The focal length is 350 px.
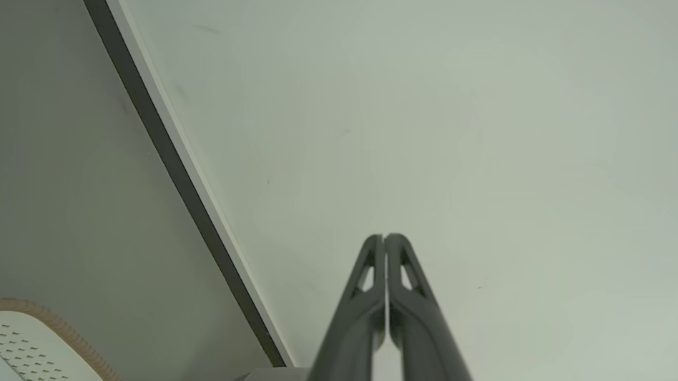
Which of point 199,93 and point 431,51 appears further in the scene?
point 199,93

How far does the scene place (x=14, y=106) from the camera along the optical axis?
0.50m

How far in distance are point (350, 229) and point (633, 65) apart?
56.8 centimetres

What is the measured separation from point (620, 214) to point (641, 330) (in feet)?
1.14

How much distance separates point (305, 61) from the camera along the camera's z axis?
1.987 feet

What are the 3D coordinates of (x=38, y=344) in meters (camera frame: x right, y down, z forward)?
(-0.305, 0.156, 0.363)

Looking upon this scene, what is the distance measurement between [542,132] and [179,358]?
79.4 cm

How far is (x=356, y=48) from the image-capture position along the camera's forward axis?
0.58 meters

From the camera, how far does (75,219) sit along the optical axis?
0.55 m

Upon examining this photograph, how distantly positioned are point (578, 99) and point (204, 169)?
2.290 ft

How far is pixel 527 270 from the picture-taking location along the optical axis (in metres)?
0.70

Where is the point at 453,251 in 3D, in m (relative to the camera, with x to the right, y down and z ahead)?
(0.244, 0.130, 0.716)

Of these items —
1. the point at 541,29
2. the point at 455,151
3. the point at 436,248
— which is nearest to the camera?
the point at 541,29

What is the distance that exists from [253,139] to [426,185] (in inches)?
13.32

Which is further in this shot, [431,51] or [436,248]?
[436,248]

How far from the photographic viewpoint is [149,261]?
66.3 centimetres

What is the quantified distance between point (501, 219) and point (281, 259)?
48.5cm

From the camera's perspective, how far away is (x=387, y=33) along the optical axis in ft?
1.85

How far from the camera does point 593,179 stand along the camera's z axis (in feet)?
1.95

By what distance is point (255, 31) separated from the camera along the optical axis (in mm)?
600

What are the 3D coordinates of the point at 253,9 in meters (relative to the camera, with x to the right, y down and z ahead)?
(-0.133, -0.286, 0.586)

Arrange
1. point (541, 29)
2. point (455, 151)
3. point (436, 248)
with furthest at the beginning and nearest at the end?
point (436, 248), point (455, 151), point (541, 29)

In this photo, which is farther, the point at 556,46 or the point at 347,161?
the point at 347,161
